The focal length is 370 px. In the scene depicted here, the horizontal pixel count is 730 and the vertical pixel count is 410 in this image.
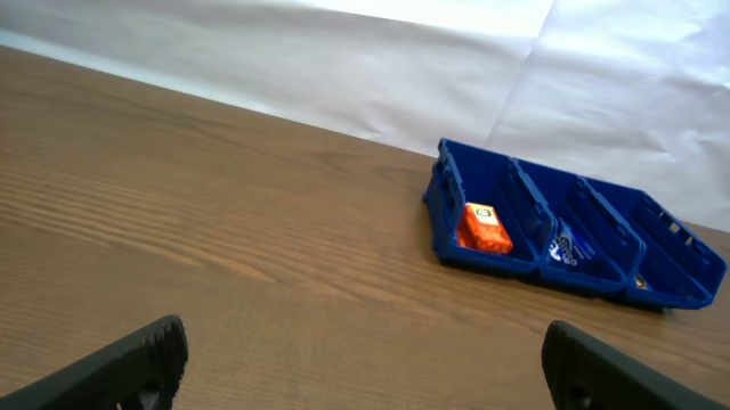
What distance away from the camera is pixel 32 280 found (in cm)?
26.4

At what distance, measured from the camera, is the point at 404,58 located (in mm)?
541

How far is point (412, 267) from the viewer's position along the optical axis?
1.248 ft

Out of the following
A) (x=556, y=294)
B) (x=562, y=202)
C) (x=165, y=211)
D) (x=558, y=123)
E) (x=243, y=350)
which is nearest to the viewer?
(x=243, y=350)

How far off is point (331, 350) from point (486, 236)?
20.1 cm

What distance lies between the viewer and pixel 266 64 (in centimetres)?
56.2

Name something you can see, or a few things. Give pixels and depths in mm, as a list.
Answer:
- orange candy [483,228]: 390 mm
- tray [457,187]: 378 mm

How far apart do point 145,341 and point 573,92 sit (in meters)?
0.632

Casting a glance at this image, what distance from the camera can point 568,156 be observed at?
607 millimetres

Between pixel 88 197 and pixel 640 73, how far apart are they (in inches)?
28.23

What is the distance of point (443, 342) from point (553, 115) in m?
0.435

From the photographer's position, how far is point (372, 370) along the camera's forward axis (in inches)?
10.72

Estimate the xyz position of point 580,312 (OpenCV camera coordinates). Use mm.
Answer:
(234, 112, 385)

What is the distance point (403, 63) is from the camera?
54.5cm

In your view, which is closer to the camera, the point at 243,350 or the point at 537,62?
the point at 243,350

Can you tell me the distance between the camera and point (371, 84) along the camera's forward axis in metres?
0.566

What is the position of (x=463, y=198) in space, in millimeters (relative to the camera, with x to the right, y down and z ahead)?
(106, -7, 367)

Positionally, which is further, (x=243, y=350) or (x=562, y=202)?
(x=562, y=202)
